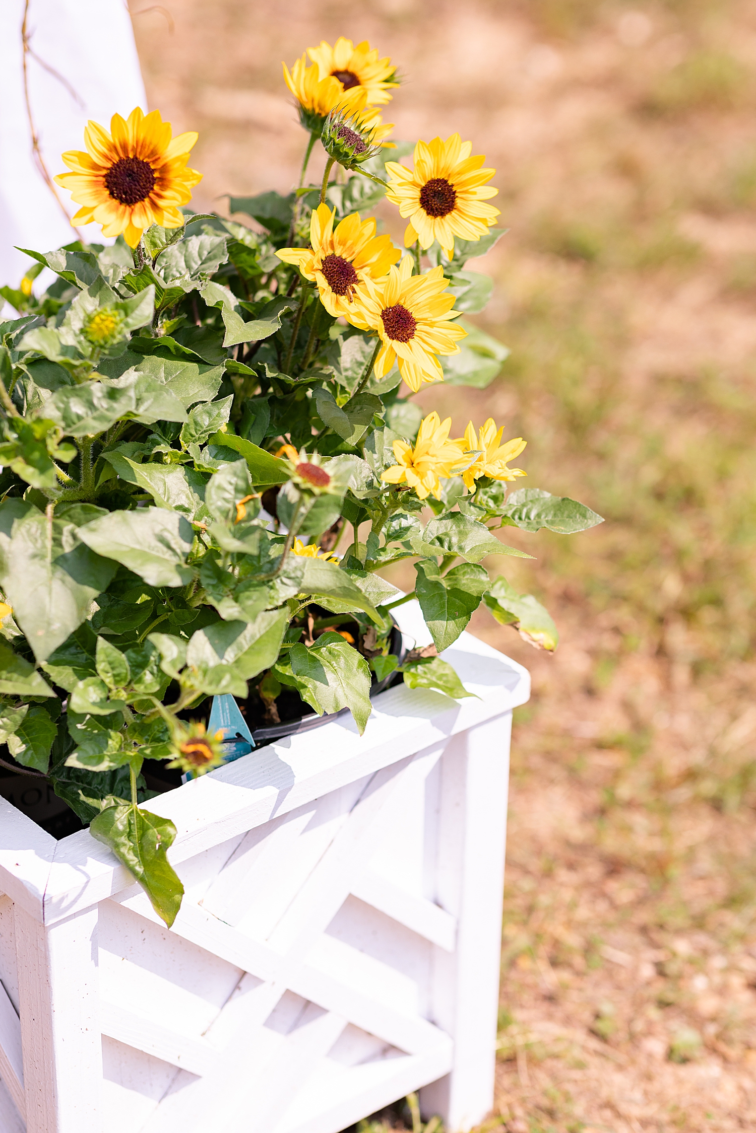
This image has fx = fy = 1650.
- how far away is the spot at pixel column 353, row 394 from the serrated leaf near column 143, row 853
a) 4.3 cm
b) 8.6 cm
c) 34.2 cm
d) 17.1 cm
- c
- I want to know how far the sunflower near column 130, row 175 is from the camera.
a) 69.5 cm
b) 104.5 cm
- b
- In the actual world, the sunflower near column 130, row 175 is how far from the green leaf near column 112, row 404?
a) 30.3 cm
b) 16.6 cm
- b
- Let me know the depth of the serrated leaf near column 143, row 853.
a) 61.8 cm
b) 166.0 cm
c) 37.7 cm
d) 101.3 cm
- d
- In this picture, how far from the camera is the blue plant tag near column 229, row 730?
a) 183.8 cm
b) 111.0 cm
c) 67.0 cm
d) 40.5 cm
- b
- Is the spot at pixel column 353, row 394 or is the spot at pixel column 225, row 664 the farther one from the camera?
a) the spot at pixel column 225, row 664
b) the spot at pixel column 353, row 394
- b
